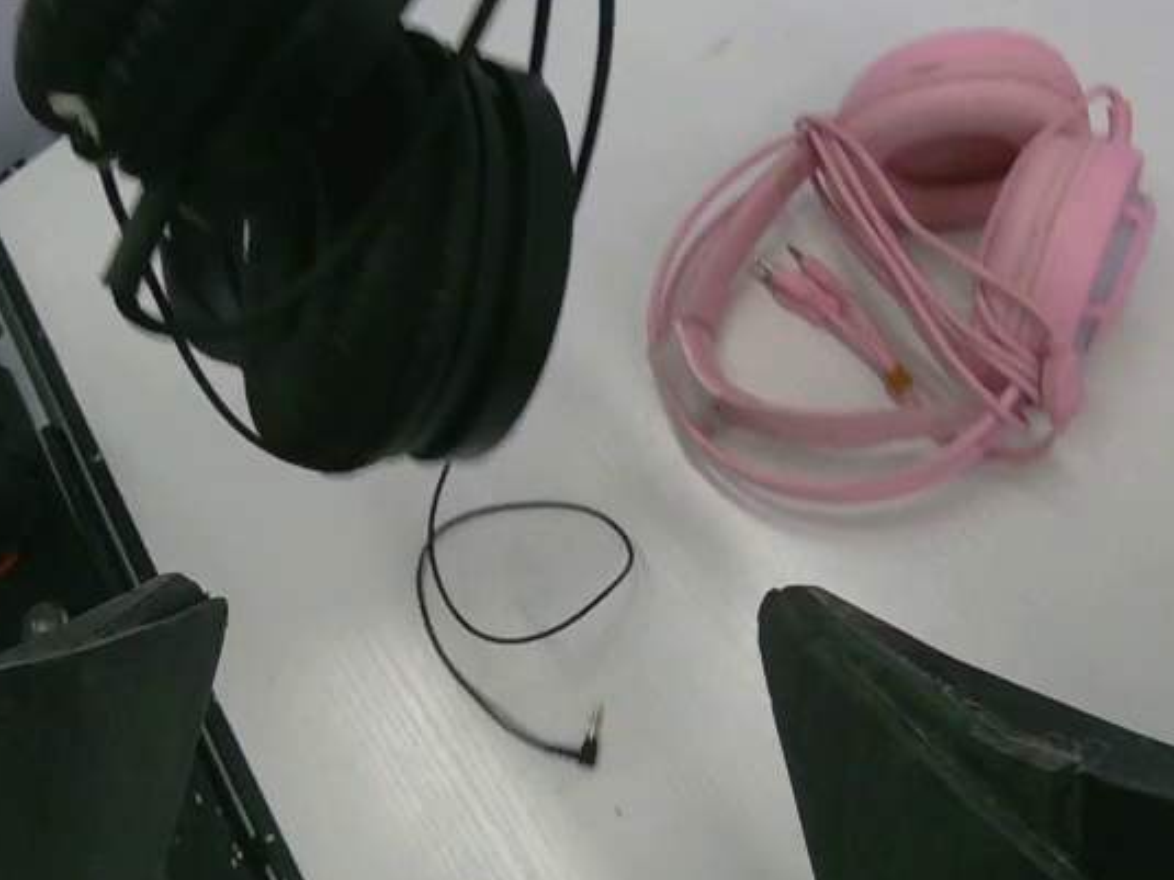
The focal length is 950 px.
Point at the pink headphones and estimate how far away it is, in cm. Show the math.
Location: (957, 143)
Edge pixels: (798, 122), (1040, 450)
Size in pixels = sqrt((1040 - 798)^2 + (450 - 122)^2) = 408 px
Real size: about 18.3 cm
Distance = focal length * real size / size in pixels = 950 * 18.3 / 408 = 42.6 cm
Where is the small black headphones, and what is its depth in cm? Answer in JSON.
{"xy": [343, 152], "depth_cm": 12.8}
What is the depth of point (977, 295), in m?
0.366
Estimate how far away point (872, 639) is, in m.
0.113
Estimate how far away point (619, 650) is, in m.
0.443
